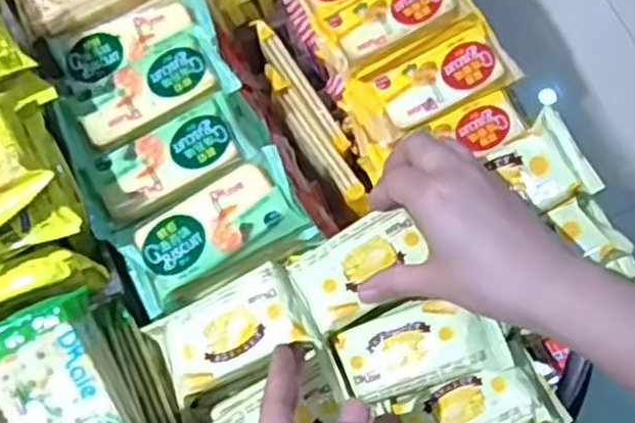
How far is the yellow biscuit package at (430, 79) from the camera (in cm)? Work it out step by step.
Endpoints: (349, 120), (500, 44)
Physical size: about 11.9 cm
Apparent size = sqrt((500 - 349)^2 + (120 - 44)^2) = 169 px
Focal length: about 760 px
Depth = focal length * physical size / apparent size = 760 * 11.9 / 169 = 53.5 cm
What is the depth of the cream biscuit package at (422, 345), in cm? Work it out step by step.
Endpoints: (342, 372), (500, 325)
Physical size: about 10.2 cm
Apparent size = sqrt((500 - 342)^2 + (372 - 325)^2) = 165 px
Depth = focal length * physical size / apparent size = 760 * 10.2 / 165 = 47.0 cm
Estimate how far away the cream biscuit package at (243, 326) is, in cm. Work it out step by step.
Endpoints: (165, 364), (300, 297)
Physical size: about 8.9 cm
Apparent size = sqrt((300 - 165)^2 + (364 - 297)^2) = 151 px
Depth = focal length * physical size / apparent size = 760 * 8.9 / 151 = 44.8 cm
